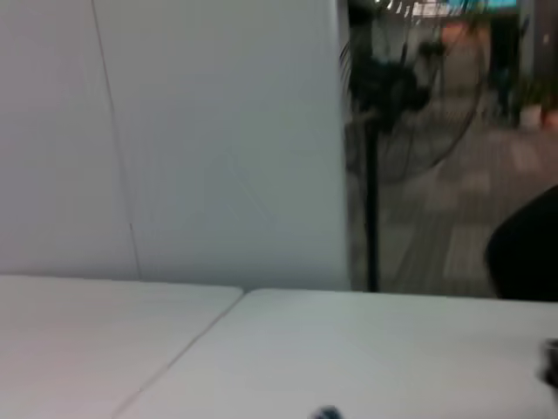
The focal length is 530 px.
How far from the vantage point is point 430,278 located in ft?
7.116

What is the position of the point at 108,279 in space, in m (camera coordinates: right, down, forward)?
(-0.288, 0.119, 0.934)

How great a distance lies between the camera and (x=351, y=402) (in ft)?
1.697

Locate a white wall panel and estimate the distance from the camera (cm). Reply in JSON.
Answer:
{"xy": [219, 131], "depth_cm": 81.2}

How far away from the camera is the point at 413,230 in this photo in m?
2.763

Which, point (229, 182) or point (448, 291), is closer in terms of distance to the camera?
point (229, 182)

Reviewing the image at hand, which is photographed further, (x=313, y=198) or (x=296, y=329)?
(x=313, y=198)

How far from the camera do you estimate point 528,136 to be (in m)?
4.552

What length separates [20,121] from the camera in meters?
0.912

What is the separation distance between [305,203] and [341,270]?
0.118 meters

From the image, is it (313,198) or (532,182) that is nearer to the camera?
(313,198)

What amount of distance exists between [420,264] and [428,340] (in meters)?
1.769

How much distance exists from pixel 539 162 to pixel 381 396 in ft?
12.173

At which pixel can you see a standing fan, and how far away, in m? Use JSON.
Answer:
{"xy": [375, 97], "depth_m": 1.483}

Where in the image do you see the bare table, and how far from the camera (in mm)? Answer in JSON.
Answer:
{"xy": [349, 350], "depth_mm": 611}

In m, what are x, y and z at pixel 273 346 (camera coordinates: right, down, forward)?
(0.000, 0.162, 0.638)

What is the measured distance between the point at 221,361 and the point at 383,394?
19.3 centimetres

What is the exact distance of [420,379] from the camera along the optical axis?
541 mm

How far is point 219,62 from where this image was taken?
30.60 inches

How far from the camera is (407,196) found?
3.352 meters
